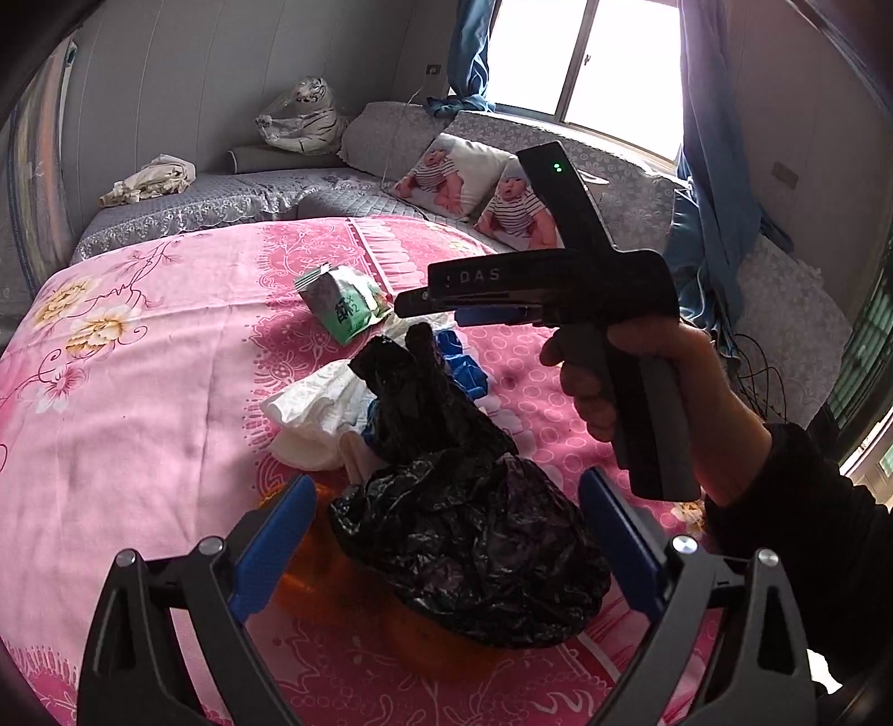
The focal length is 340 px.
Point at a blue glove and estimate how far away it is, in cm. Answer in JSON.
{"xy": [466, 369], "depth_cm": 23.4}
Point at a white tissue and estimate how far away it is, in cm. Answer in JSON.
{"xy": [318, 414], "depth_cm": 17.2}
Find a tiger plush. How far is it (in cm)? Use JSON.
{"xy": [305, 120], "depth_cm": 146.7}
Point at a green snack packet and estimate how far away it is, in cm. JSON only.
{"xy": [344, 305], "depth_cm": 25.9}
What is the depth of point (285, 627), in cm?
11.1
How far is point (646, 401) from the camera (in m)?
0.156
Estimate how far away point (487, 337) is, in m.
0.308
